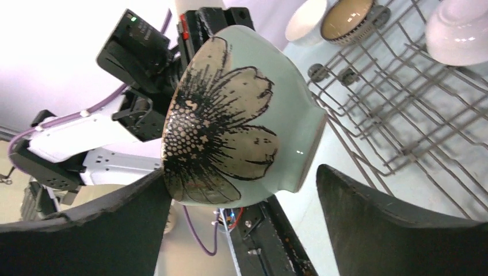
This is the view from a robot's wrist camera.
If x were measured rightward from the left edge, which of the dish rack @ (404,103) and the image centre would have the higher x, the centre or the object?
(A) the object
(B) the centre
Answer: A
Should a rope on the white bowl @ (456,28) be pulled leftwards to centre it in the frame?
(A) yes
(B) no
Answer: A
